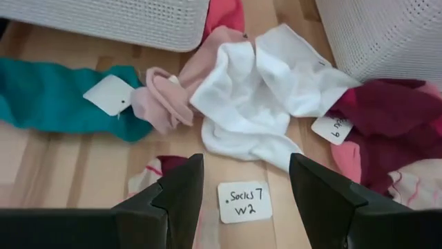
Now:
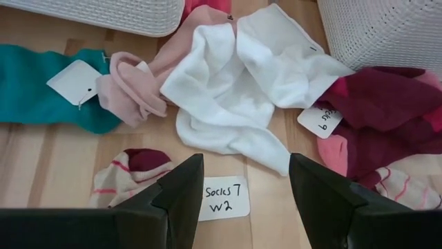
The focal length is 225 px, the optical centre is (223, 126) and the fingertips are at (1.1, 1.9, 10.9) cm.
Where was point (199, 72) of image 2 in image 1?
[224, 84]
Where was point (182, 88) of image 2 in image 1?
[210, 98]
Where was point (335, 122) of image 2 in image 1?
[347, 129]
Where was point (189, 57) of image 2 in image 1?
[216, 70]
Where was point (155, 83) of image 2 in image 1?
[186, 94]
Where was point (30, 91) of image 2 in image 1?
[68, 103]
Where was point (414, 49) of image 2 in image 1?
[415, 62]
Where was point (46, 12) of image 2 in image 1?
[84, 32]
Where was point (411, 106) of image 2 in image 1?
[415, 114]
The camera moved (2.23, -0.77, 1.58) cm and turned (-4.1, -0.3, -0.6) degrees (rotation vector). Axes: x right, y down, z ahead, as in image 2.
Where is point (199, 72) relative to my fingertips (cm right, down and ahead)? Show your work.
In image 1: (224, 84)
Lens distortion: small
Without the rotation = (224, 84) rotated by (4.1, 0.3, 0.6) degrees = (226, 67)
Parallax in x = 226 − 199 = 27 px
Pixels from centre = 226 − 223 = 3 px
Depth = (focal length × move right − pixels from centre × move ahead) ÷ parallax = (225 × 2.23 − 3 × 1.58) ÷ 27 = (501.75 − 4.74) ÷ 27 = 497.01 ÷ 27 = 18.4 cm
Right of the camera = (x − centre x) × depth ÷ focal length = (199 − 223) × 18.4 ÷ 225 = -2.0 cm
Down from the camera = (y − centre y) × depth ÷ focal length = (72 − 126) × 18.4 ÷ 225 = -4.4 cm
From the fingertips = (right, down, depth) − fingertips = (-2.0, -4.4, 18.4) − (1.1, 1.9, 10.9) = (-3.1, -6.3, 7.5) cm
Between the fingers? no
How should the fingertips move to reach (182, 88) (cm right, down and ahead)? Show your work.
In image 1: (210, 98)
Lens distortion: small
Without the rotation = (210, 98) rotated by (4.1, 0.3, 0.6) degrees = (211, 81)
Parallax in x = 211 − 182 = 29 px
Pixels from centre = 211 − 223 = -12 px
Depth = (focal length × move right − pixels from centre × move ahead) ÷ parallax = (225 × 2.23 − (-12) × 1.58) ÷ 29 = (501.75 − (-18.96)) ÷ 29 = 520.71 ÷ 29 = 18.0 cm
Right of the camera = (x − centre x) × depth ÷ focal length = (182 − 223) × 18.0 ÷ 225 = -3.3 cm
Down from the camera = (y − centre y) × depth ÷ focal length = (88 − 126) × 18.0 ÷ 225 = -3.0 cm
From the fingertips = (right, down, depth) − fingertips = (-3.3, -3.0, 18.0) − (1.1, 1.9, 10.9) = (-4.4, -4.9, 7.1) cm
Between the fingers? no
